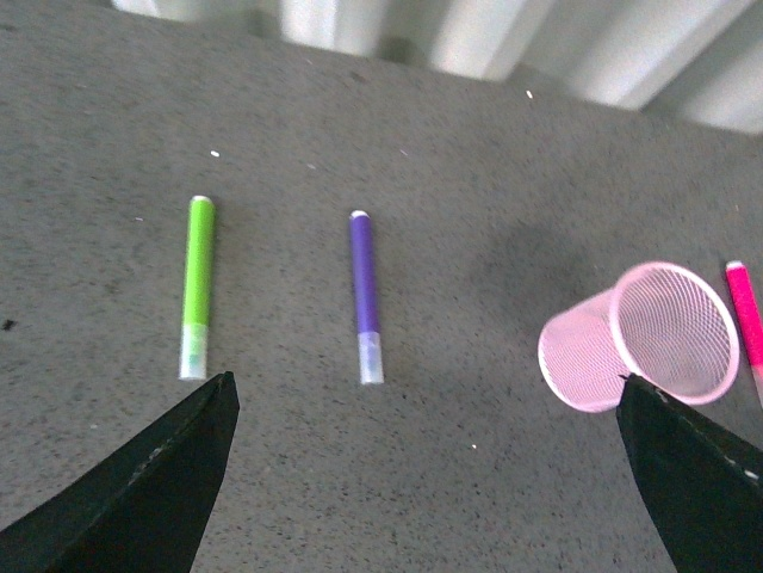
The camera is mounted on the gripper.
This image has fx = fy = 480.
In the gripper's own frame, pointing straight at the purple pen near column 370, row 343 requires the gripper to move down.
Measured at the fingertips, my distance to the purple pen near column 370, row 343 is 0.241 metres.
